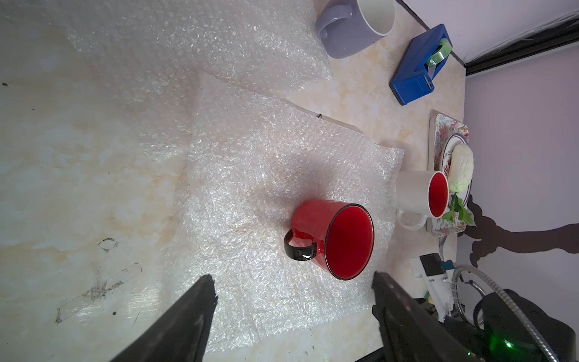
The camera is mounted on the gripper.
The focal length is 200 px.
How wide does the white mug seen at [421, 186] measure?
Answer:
About 10.0 centimeters, judging by the image.
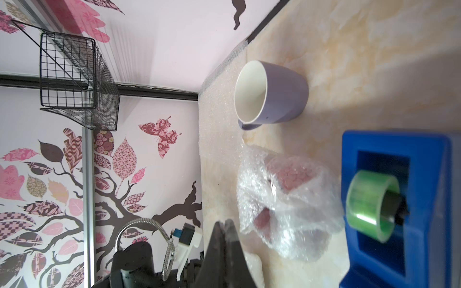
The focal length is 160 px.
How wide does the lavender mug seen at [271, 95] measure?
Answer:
About 11.4 centimeters, judging by the image.
